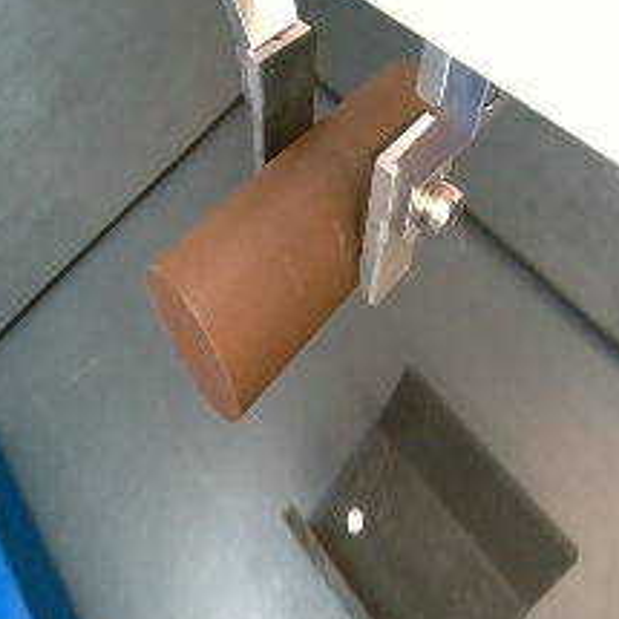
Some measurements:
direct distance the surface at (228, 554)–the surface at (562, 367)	25.0 centimetres
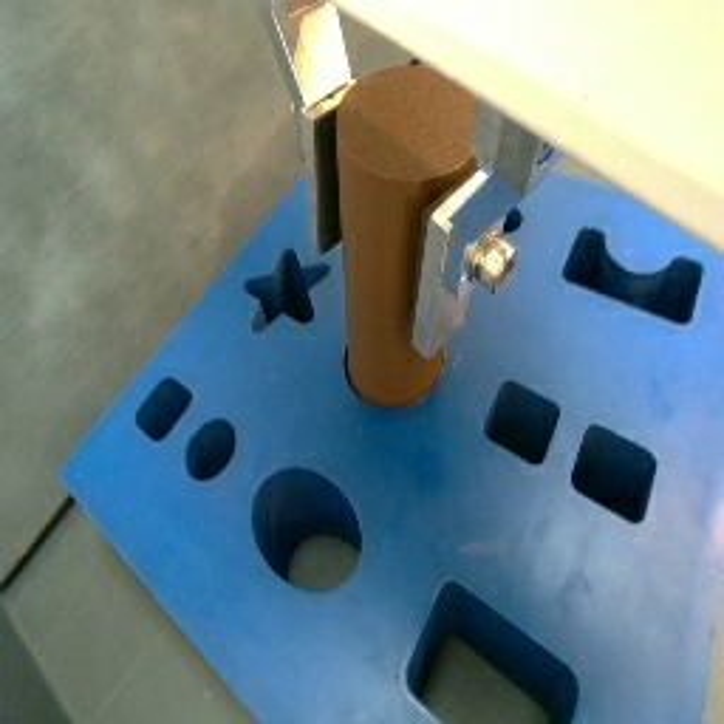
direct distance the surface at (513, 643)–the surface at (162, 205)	27.1 centimetres
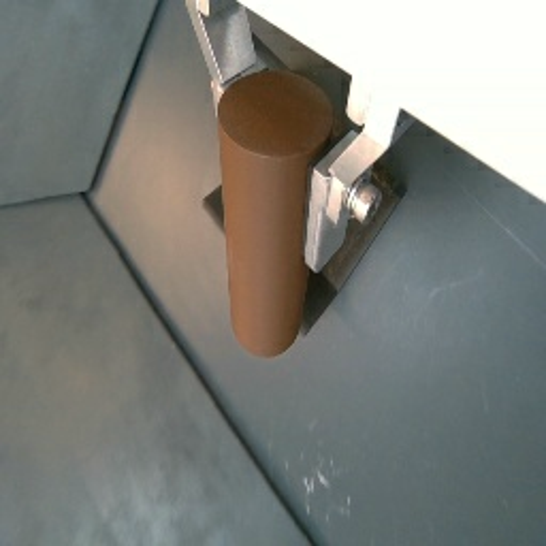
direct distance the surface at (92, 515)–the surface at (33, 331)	15.1 centimetres
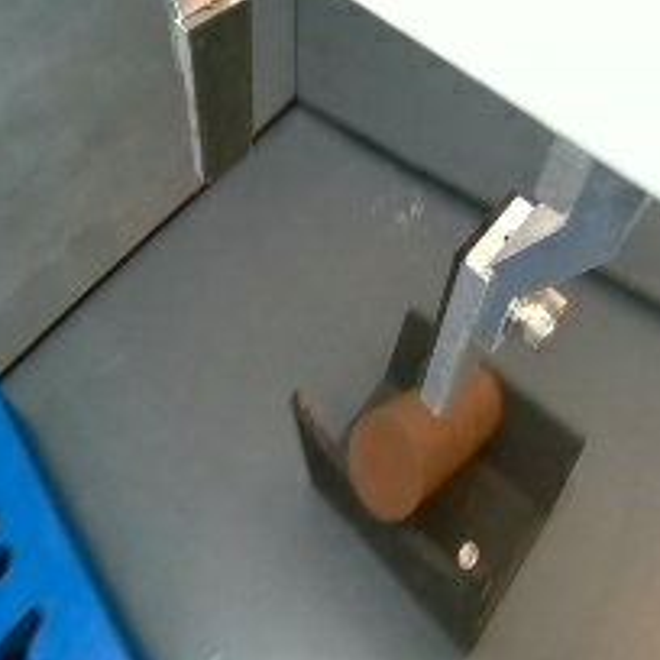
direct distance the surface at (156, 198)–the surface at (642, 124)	46.0 centimetres
